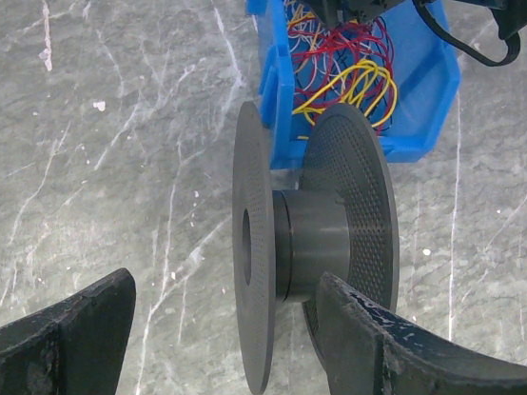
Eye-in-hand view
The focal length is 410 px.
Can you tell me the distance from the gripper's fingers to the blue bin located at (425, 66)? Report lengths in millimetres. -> The fingertips are 320 mm from the blue bin.
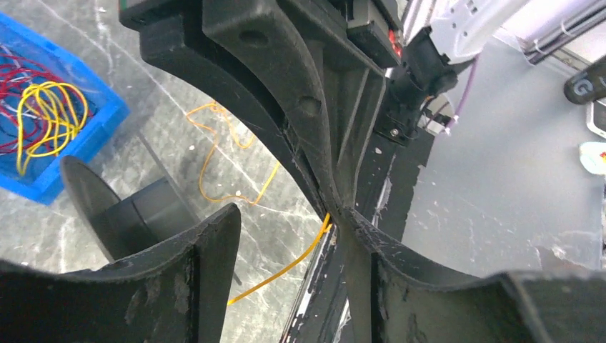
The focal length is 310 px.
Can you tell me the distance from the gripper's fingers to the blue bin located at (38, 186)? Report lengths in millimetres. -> The fingertips are 346 mm from the blue bin.
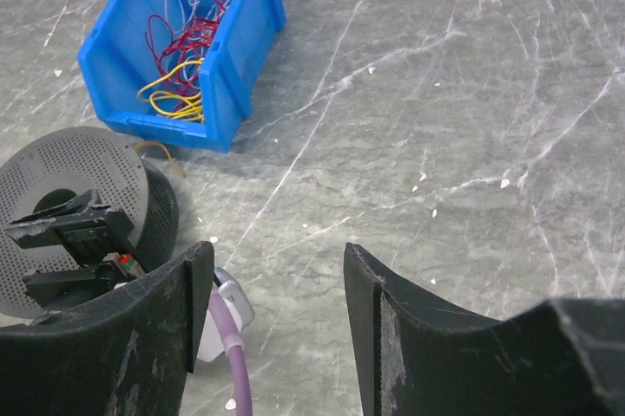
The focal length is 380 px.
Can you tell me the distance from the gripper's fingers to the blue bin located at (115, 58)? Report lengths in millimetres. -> The fingertips are 370 mm from the blue bin.
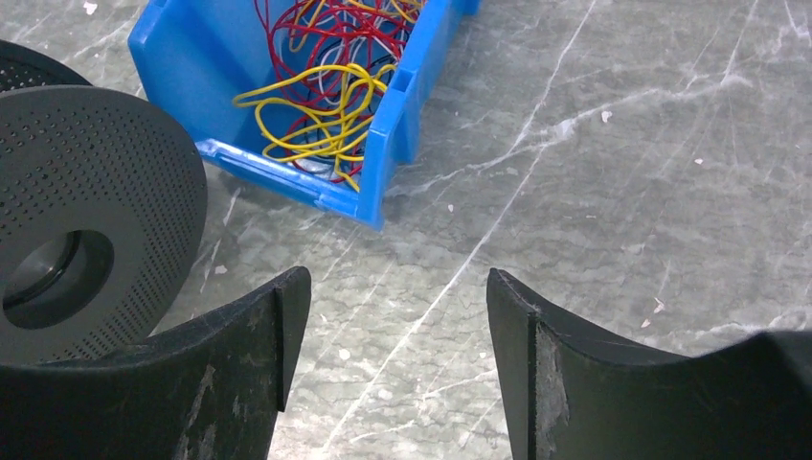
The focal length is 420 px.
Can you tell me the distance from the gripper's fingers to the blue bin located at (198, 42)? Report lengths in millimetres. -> The fingertips are 210 mm from the blue bin.
